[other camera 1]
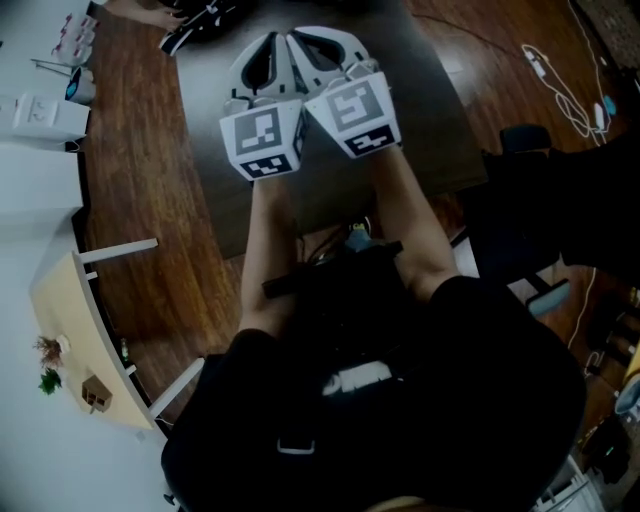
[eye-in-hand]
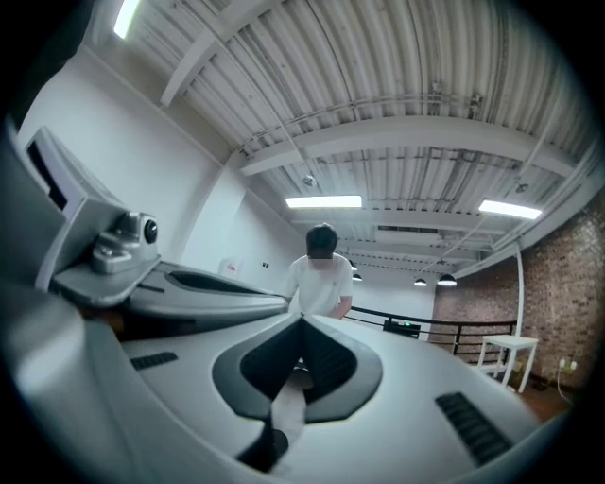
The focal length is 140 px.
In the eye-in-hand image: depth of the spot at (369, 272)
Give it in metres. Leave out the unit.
5.48
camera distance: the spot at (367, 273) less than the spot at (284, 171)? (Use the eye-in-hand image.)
no
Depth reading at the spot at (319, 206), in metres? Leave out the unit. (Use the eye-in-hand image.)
2.21
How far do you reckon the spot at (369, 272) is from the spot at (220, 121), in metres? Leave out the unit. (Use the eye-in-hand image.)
6.43
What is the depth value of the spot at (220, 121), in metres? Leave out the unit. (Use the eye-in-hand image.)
1.63
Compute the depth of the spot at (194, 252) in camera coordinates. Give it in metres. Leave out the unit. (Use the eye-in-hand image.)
1.71
